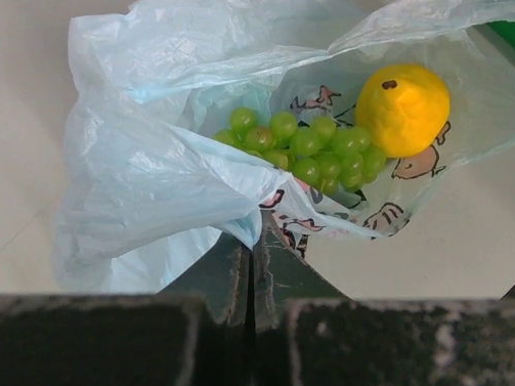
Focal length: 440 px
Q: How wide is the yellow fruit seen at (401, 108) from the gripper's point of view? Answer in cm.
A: 6.8
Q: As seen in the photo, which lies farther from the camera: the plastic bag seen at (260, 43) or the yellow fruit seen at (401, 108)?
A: yellow fruit
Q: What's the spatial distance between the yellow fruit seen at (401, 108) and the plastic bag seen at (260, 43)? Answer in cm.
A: 11.5
